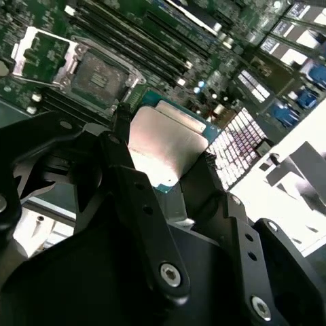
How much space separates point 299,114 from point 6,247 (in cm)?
25.0

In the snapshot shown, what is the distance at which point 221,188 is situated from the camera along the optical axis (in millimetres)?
131

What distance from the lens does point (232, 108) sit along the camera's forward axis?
35.0 centimetres

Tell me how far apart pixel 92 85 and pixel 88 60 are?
0.101ft

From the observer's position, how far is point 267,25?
1.044 feet

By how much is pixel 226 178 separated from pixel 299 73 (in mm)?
115

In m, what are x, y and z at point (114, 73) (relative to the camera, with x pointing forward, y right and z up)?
(0.336, -0.061, 0.113)

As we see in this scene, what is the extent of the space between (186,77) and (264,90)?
0.105m

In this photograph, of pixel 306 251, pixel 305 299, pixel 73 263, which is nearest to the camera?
pixel 73 263

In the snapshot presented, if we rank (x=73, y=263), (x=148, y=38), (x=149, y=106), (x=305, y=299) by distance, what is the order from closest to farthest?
1. (x=73, y=263)
2. (x=305, y=299)
3. (x=149, y=106)
4. (x=148, y=38)

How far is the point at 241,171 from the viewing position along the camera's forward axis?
261mm

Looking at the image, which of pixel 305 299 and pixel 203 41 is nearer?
pixel 305 299

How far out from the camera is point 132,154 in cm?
14.4

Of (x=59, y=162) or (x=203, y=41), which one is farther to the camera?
(x=203, y=41)

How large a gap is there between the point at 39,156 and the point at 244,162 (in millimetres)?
215

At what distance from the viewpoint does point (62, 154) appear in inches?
3.98

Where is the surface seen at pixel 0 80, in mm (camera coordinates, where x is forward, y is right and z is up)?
(333, -212, 108)

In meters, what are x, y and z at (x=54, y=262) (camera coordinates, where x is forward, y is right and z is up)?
(0.059, -0.025, -0.023)

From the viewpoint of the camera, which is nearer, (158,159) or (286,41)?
(158,159)

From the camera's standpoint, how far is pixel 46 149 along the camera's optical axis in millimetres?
90

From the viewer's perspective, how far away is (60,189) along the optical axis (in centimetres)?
28.4

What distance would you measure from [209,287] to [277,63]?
0.260 metres

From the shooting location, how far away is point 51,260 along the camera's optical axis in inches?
2.33
